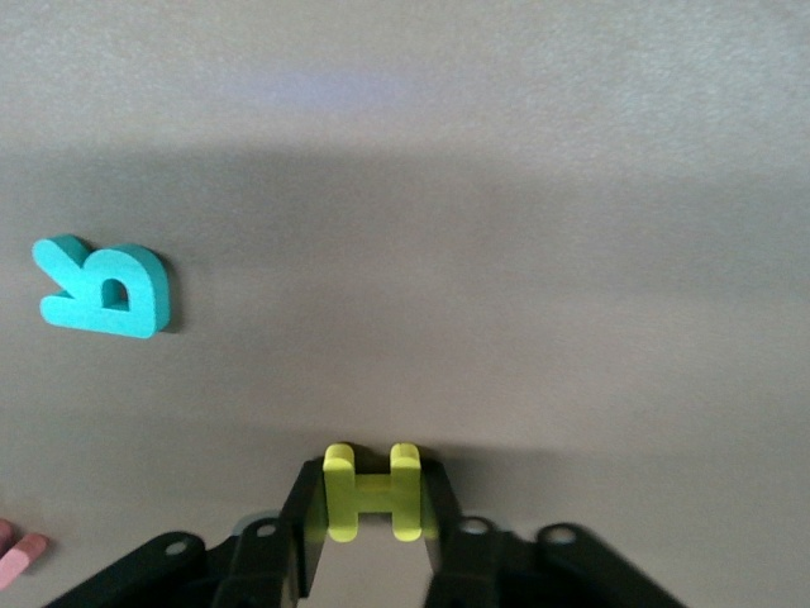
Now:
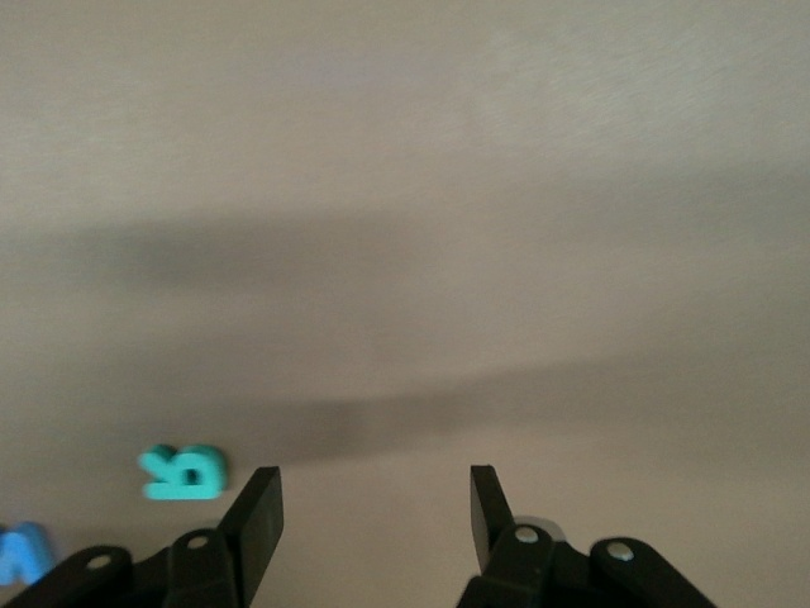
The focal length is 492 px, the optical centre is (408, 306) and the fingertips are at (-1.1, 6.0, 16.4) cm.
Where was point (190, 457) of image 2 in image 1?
[115, 262]
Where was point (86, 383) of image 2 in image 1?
out of view
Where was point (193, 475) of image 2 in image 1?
[117, 292]
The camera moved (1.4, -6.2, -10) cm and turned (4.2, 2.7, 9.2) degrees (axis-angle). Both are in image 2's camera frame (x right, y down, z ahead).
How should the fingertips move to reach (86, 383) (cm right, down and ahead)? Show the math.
Match in image 1: out of view, so can't triangulate
Depth by eye ≈ 22.7 cm
Right of the camera ≈ -15.0 cm
Down from the camera ≈ 3.6 cm
From the fingertips = (right, down, depth) - fingertips = (-15.0, 3.6, 22.7) - (-1.1, 6.0, 16.4) = (-13.9, -2.4, 6.3) cm
Would the fingertips close on that exact spot? no
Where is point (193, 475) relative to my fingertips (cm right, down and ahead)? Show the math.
Match in image 1: (117, 292)
Lens distortion: small
Corrected for the turn = (117, 292) rotated by (-4.2, -2.7, -9.2) degrees = (88, 378)
Disparity in x = 88 - 193 = -105 px
Pixels from centre = 88 - 408 = -320 px
Depth = (focal length · move right - pixels from centre · move ahead) / disparity = (492 · 1.4 - (-320) · (-10)) / (-105) = (688.8 - 3200) / (-105) = -2511.2 / (-105) = 23.9 cm
Right of the camera ≈ -10.6 cm
Down from the camera ≈ 8.3 cm
From the fingertips = (right, down, depth) - fingertips = (-10.6, 8.3, 23.9) - (-1.1, 6.0, 16.4) = (-9.5, 2.3, 7.5) cm
Would the fingertips close on that exact spot? no
